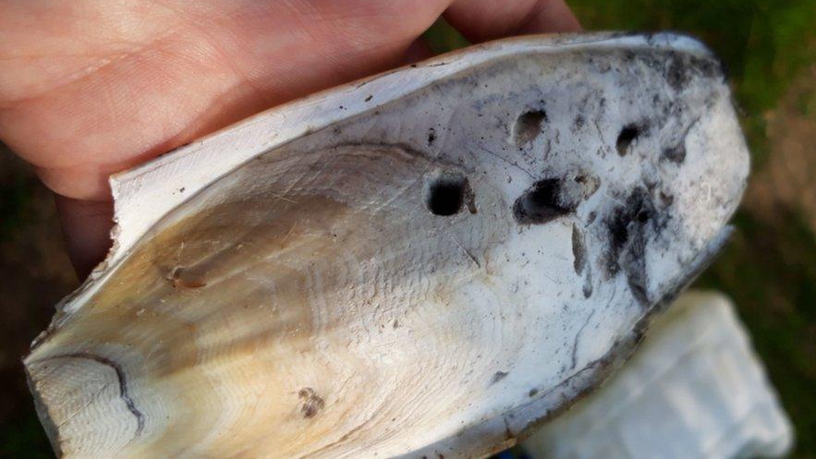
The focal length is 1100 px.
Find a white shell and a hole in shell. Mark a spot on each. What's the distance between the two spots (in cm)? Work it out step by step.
White shell: at (396, 260), depth ≈ 18.7 cm
Hole in shell: at (545, 202), depth ≈ 19.8 cm
Offset in the image plane ≈ 2.8 cm
Depth offset = 19.8 - 18.7 = 1.1 cm
Distance = sqrt(offset in the image plane^2 + depth offset^2) = sqrt(2.8^2 + 1.1^2) = 3.0 cm
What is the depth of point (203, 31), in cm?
20.7
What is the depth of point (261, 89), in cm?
21.1
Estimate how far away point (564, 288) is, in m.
0.197
